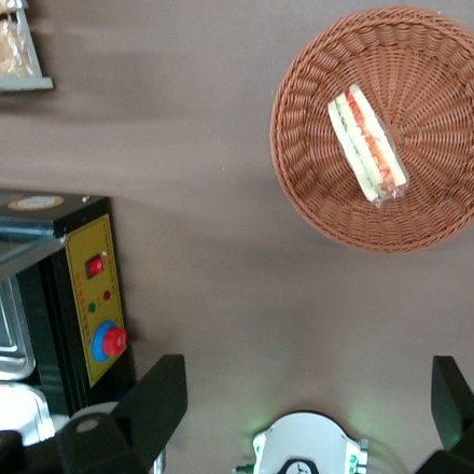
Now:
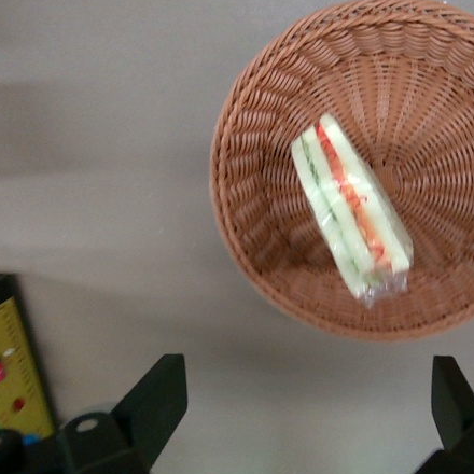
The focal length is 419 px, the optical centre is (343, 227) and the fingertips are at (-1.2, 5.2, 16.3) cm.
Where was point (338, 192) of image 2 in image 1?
[360, 135]
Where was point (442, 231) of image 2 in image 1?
[430, 175]
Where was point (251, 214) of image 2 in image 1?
[295, 155]
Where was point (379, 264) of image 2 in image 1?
[386, 180]
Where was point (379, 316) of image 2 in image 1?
[382, 234]
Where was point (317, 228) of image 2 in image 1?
[341, 167]
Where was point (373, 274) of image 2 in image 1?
[381, 186]
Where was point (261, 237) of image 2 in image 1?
[301, 172]
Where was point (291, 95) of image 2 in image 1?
[329, 71]
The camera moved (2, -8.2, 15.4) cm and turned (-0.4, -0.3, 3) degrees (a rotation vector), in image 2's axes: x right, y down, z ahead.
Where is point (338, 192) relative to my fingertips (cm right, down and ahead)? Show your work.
In image 1: (360, 135)
Lens distortion: small
Without the rotation = (360, 135) rotated by (0.4, 0.3, -3) degrees = (357, 131)
Parallax in y = 131 − 192 = -61 px
Pixels from centre = 131 − 227 = -96 px
Depth = (focal length × move down − pixels from centre × move ahead) ÷ parallax = (419 × (-8.2) − (-96) × 15.4) ÷ (-61) = (-3435.8 − (-1478.4)) ÷ (-61) = -1957.4 ÷ (-61) = 32.1 cm
Right of the camera = (x − centre x) × depth ÷ focal length = (338 − 343) × 32.1 ÷ 419 = -0.4 cm
Down from the camera = (y − centre y) × depth ÷ focal length = (192 − 227) × 32.1 ÷ 419 = -2.7 cm
Offset = (right, down, depth) − fingertips = (-0.4, -2.7, 32.1) − (-1.2, 5.2, 16.3) = (0.8, -7.9, 15.8) cm
Between the fingers? no
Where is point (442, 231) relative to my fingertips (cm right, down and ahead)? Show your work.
In image 1: (430, 175)
Lens distortion: small
Without the rotation = (430, 175) rotated by (0.4, 0.3, -3) degrees = (429, 167)
Parallax in y = 167 − 231 = -64 px
Pixels from centre = 167 − 227 = -60 px
Depth = (focal length × move down − pixels from centre × move ahead) ÷ parallax = (419 × (-8.2) − (-60) × 15.4) ÷ (-64) = (-3435.8 − (-924)) ÷ (-64) = -2511.8 ÷ (-64) = 39.2 cm
Right of the camera = (x − centre x) × depth ÷ focal length = (442 − 343) × 39.2 ÷ 419 = 9.3 cm
Down from the camera = (y − centre y) × depth ÷ focal length = (231 − 227) × 39.2 ÷ 419 = 0.4 cm
Offset = (right, down, depth) − fingertips = (9.3, 0.4, 39.2) − (-1.2, 5.2, 16.3) = (10.5, -4.8, 22.9) cm
Between the fingers? no
